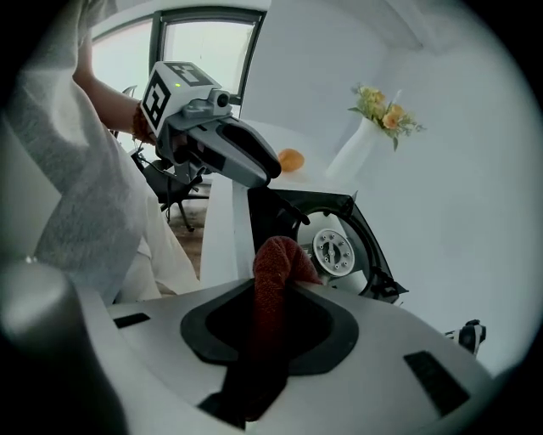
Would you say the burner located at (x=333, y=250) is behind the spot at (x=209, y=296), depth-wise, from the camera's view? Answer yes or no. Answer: Yes
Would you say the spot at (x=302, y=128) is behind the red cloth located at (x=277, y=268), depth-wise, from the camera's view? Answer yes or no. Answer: Yes
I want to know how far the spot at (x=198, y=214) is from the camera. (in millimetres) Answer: 1314
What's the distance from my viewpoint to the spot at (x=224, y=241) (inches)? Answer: 8.5
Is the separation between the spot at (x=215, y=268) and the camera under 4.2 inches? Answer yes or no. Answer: No
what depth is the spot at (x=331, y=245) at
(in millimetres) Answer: 175
